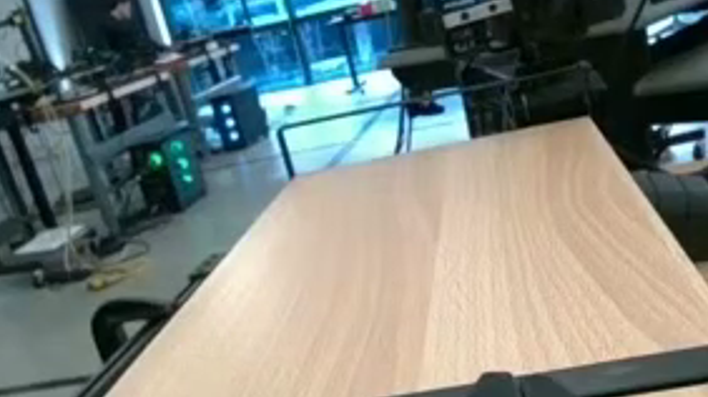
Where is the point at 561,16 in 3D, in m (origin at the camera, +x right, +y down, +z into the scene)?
(0.141, -0.122, 0.547)

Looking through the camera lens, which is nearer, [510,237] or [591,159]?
[510,237]

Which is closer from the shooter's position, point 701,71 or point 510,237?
point 510,237

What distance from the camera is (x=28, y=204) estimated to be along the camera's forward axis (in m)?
4.521

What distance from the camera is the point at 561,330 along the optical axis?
0.242 m

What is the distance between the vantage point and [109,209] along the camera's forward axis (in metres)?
4.343

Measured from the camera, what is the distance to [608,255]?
11.44 inches

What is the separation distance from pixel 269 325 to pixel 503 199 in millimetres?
136

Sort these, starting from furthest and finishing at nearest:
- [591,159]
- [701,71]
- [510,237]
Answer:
[701,71]
[591,159]
[510,237]

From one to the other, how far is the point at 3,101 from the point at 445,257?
13.434ft

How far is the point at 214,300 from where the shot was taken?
1.218 feet

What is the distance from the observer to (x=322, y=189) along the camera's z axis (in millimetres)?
522

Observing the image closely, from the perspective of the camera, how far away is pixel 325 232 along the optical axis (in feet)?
1.393

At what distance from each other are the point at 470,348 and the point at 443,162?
265 millimetres

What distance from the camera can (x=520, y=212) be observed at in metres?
0.367

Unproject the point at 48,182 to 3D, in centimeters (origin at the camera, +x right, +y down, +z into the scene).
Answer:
(-161.3, -7.7, 454.7)

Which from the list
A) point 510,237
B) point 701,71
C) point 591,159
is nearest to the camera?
point 510,237

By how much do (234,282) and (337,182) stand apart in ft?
0.508

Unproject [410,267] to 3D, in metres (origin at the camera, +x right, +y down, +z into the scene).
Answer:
(0.024, 0.029, 0.338)

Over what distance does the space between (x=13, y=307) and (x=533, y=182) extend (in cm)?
377.7

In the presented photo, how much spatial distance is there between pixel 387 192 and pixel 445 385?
9.58 inches

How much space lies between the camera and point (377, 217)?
423 millimetres
